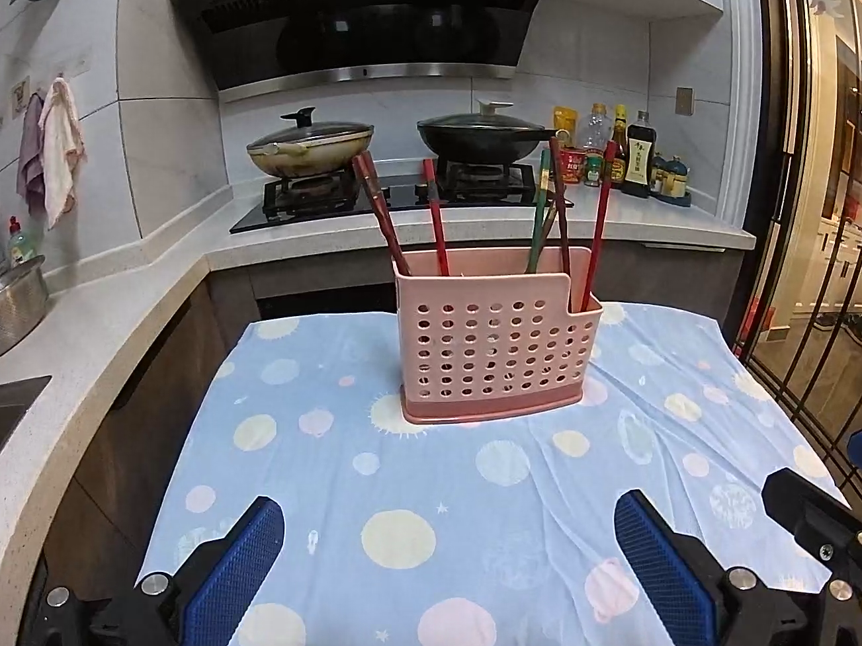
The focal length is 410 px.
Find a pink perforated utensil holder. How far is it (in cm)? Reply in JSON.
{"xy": [494, 342], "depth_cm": 33.9}
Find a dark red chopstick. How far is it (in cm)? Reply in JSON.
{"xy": [428, 163], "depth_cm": 31.6}
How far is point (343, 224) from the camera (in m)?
0.73
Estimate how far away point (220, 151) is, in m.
0.99
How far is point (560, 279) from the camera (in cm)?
31.2
